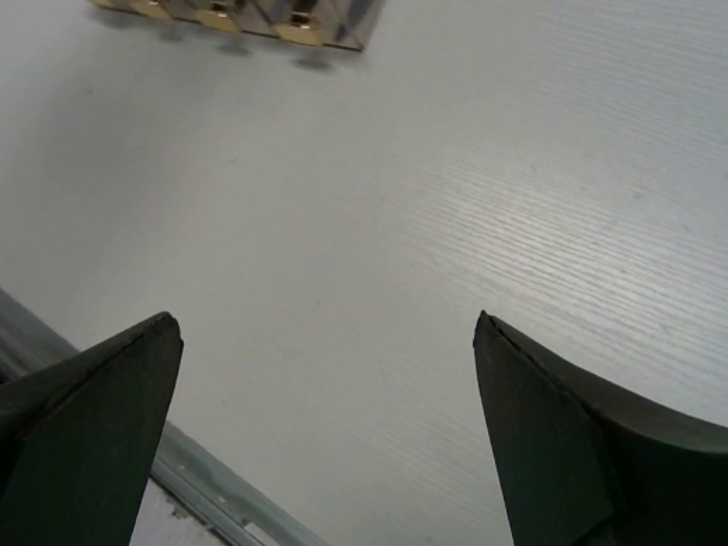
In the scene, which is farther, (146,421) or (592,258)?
(592,258)

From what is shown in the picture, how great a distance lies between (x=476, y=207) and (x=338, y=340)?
0.426 ft

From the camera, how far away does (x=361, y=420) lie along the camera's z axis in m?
0.364

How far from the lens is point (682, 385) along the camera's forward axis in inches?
12.02

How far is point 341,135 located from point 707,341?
0.274 metres

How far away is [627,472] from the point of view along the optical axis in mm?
70

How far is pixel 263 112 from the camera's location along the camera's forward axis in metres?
0.447

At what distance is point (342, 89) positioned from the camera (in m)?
0.425

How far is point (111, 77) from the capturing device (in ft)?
1.706

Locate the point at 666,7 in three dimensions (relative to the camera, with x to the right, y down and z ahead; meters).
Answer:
(0.195, -0.170, 0.352)

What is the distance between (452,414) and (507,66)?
23.9 centimetres

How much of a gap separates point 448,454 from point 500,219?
15.2cm

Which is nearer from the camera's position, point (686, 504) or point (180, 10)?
point (686, 504)

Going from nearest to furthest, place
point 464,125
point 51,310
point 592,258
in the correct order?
point 592,258 → point 464,125 → point 51,310

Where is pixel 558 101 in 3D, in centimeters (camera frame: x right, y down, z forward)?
(12.9, -11.3, 36.4)

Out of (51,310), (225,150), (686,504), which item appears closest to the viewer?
(686,504)

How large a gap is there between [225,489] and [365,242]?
202 mm

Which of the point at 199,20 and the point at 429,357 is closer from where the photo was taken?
the point at 429,357

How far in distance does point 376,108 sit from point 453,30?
80 mm

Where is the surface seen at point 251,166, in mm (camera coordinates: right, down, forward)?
(-90, -86, 439)

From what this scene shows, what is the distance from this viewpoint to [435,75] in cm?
39.9

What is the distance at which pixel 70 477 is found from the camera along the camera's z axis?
0.297ft

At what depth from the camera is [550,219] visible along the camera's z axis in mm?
349
